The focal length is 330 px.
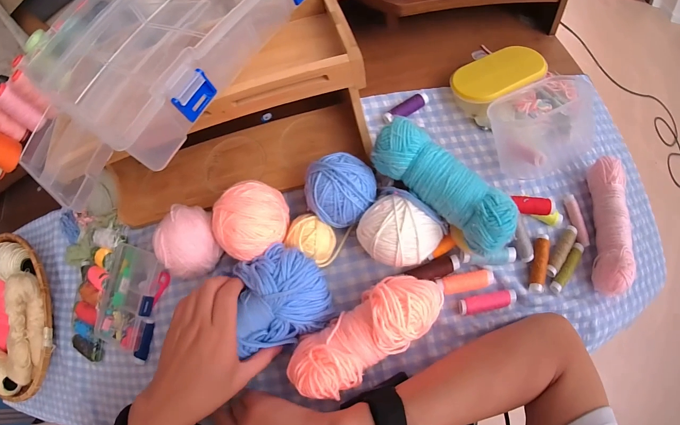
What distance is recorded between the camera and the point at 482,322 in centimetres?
29.2

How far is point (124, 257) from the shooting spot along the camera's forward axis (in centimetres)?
33.9

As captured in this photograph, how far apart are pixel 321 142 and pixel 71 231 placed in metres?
0.367

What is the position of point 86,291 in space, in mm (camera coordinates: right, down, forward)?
(-321, 106, 318)

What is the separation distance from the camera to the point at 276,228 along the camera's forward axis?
300 mm

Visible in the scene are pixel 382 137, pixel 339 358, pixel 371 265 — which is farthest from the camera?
pixel 371 265

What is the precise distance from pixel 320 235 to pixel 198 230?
12.0 cm

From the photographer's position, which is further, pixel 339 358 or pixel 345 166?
pixel 345 166

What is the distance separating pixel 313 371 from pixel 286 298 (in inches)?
2.75

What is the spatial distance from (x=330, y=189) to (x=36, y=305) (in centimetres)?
42.2

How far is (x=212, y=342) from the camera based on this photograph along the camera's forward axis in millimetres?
235

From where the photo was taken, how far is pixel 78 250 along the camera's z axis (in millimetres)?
346

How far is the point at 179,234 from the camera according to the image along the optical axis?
29.1cm

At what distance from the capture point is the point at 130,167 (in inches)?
14.52

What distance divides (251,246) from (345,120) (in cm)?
18.7

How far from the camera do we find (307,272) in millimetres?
286

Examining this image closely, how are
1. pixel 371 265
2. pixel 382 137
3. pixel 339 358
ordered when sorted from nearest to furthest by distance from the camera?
pixel 339 358, pixel 382 137, pixel 371 265

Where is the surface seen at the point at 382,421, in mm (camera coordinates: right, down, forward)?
(40, 155, 210)

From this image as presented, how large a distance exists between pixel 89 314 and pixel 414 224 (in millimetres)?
398

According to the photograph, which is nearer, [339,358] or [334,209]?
[339,358]

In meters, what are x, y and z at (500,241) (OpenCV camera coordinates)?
(0.135, 0.023, 0.249)

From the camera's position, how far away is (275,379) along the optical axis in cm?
30.6

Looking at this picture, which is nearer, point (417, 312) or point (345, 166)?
point (417, 312)
